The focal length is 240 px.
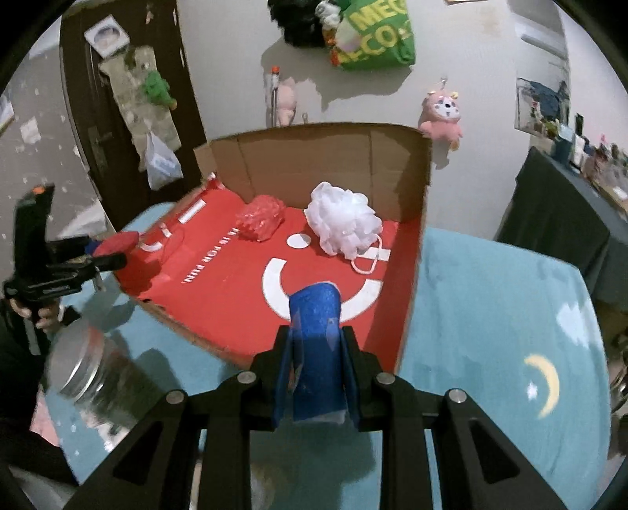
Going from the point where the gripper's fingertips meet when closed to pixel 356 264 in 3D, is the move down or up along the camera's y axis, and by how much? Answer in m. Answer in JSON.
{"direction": "up", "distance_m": 0.046}

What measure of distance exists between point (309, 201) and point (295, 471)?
1.144 ft

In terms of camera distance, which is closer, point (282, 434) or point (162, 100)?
point (282, 434)

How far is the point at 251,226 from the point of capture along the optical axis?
11.96 inches

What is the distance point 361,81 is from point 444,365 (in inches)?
43.22

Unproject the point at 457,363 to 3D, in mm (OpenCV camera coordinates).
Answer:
(127, 82, 176)

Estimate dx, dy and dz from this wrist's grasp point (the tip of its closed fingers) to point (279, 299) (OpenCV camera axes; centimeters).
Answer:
(-3.9, -0.7, 12.4)

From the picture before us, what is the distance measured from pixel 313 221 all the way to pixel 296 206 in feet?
0.414

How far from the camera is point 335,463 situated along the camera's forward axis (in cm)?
13.7

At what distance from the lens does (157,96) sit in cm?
80.9

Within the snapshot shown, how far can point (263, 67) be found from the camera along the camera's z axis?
869mm

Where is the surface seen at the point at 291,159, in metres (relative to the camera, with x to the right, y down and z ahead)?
(-0.035, -0.166, 0.325)

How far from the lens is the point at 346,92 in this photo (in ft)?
2.796

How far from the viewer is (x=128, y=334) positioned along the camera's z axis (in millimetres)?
246

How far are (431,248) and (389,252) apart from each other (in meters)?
0.061

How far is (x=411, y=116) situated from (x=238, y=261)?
979mm

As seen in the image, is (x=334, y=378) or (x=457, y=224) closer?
(x=334, y=378)

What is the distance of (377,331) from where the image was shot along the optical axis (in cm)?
20.8

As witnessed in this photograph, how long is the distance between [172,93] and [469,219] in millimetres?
1816

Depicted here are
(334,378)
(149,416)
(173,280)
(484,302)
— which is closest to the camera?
(149,416)

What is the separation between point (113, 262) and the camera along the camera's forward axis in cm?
19.5

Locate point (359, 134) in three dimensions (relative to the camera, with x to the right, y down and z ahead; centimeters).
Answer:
(5.5, -17.1, 26.0)

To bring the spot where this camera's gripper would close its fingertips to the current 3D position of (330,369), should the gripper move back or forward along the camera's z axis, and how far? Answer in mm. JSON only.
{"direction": "back", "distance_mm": 26}

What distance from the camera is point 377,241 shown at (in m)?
0.303

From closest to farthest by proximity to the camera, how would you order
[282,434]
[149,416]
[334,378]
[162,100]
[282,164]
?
[149,416], [334,378], [282,434], [282,164], [162,100]

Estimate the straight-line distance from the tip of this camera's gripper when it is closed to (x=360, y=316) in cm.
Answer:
10.7
